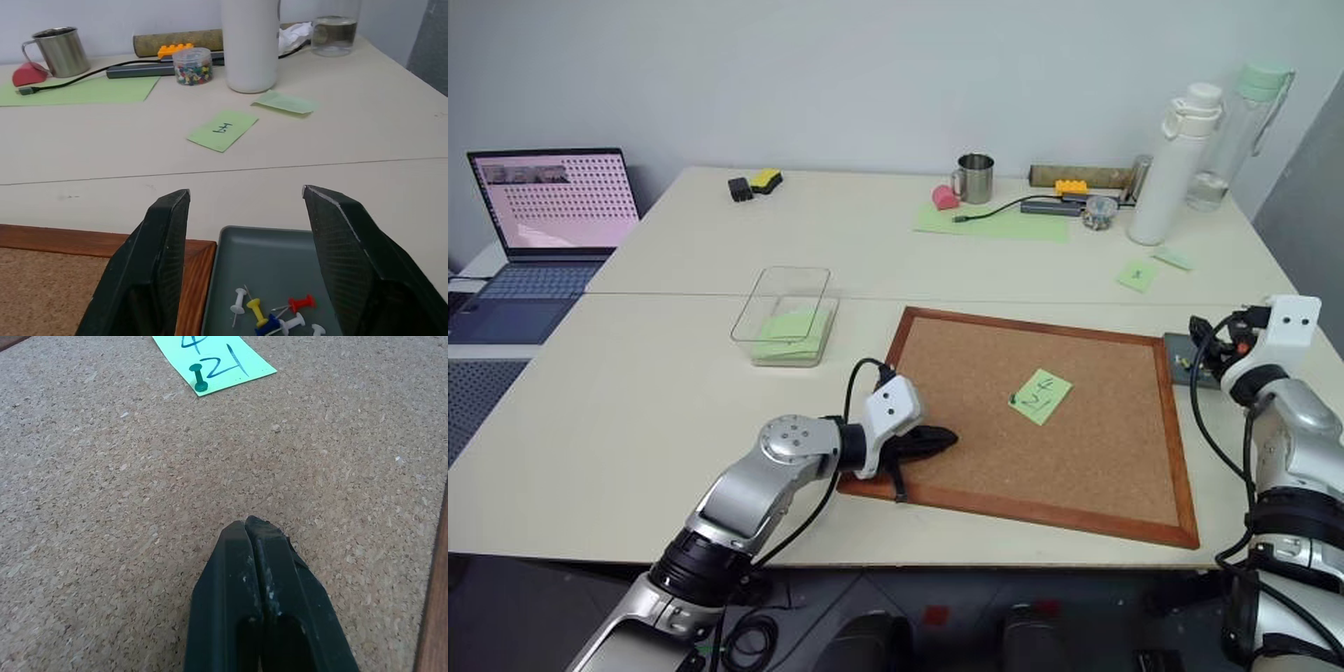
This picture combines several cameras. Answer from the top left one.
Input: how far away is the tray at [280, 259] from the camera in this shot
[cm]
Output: 18.2cm.
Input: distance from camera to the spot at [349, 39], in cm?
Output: 45.5cm.
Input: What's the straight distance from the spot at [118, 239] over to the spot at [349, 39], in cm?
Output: 46.8cm.
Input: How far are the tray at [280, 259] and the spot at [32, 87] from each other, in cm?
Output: 50.2cm.
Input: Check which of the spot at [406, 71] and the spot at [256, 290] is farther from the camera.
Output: The spot at [406, 71].
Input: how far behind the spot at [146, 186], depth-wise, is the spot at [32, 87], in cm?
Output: 21.5cm.
